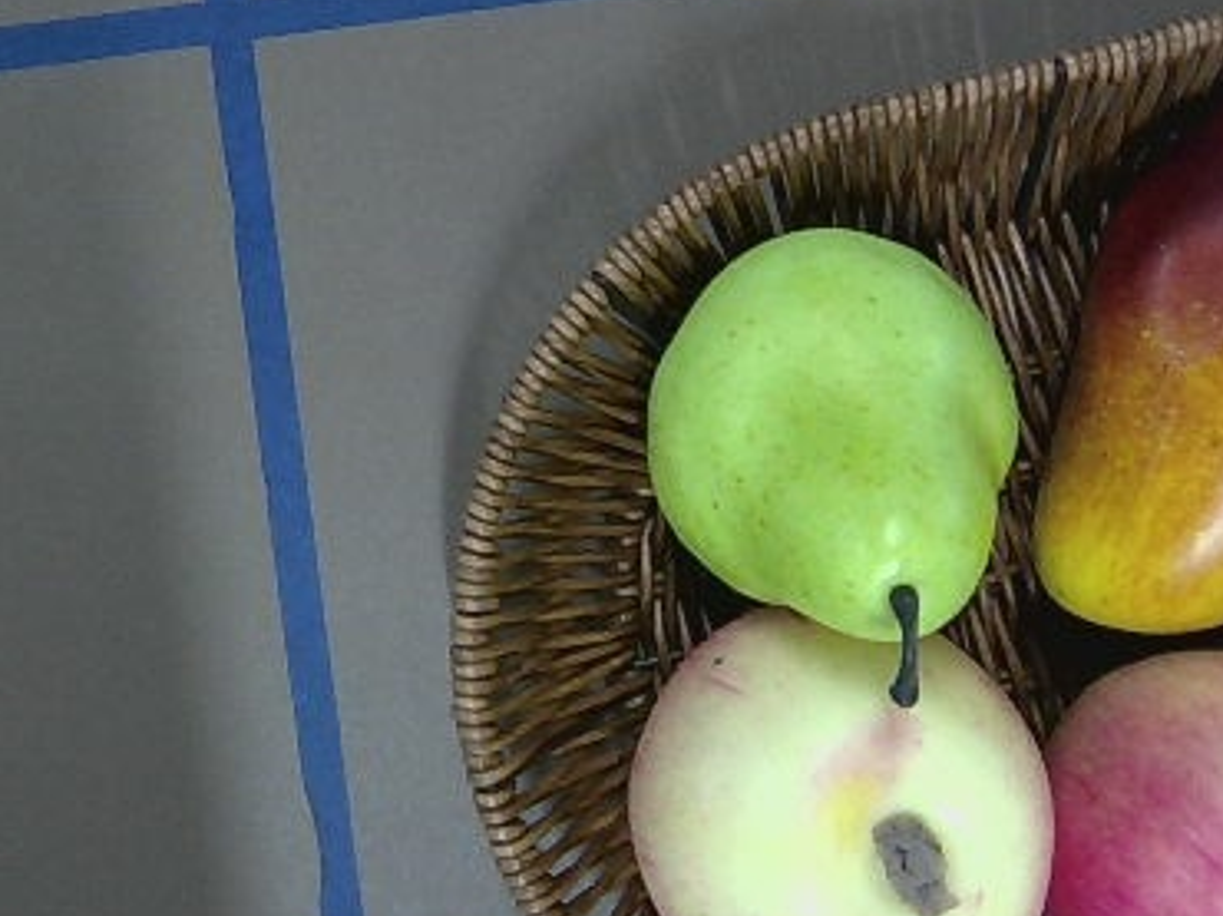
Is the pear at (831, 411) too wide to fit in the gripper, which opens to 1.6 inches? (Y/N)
Y
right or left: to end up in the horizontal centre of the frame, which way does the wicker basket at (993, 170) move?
left
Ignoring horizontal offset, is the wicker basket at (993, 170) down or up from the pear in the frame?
up
